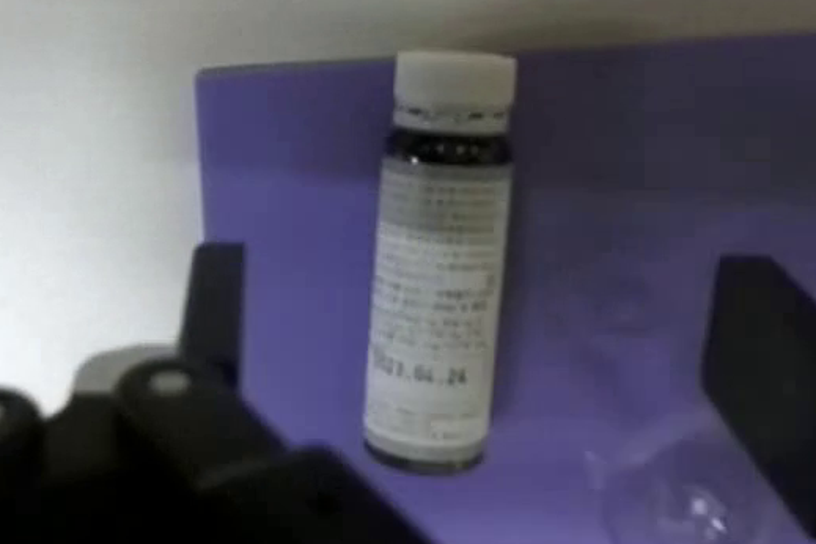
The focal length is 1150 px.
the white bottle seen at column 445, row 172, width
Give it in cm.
~2.4 cm.
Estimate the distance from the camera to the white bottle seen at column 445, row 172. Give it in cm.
~21.0 cm.
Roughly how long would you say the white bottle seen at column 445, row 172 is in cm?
~8.1 cm.
